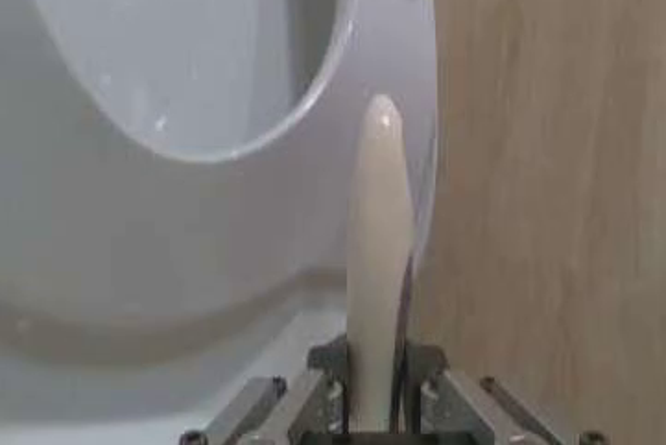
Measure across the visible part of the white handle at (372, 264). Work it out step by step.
Real size ≈ 2.1 cm
Edges: (347, 264), (412, 264)
Apparent size = 412 − 347 = 65 px
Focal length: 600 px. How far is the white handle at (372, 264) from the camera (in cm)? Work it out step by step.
Depth = focal length × real size ÷ apparent size = 600 × 2.1 ÷ 65 = 19.4 cm
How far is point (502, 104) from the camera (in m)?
0.745
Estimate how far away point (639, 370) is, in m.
0.607
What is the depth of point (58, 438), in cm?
28.2
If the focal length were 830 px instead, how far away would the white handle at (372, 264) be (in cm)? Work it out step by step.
Depth = focal length × real size ÷ apparent size = 830 × 2.1 ÷ 65 = 26.8 cm
